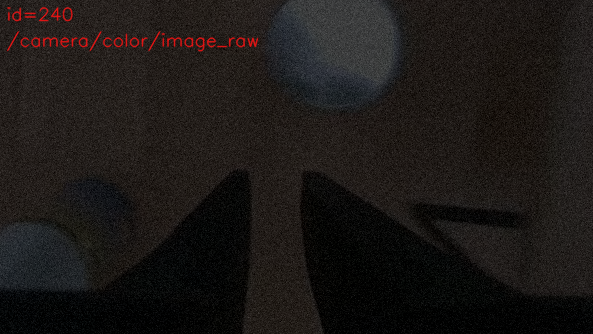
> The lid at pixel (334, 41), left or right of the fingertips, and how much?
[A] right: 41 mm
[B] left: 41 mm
[A] right: 41 mm
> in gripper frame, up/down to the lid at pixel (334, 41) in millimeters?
up: 4 mm
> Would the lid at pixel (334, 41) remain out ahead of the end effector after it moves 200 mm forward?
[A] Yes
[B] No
[B] No
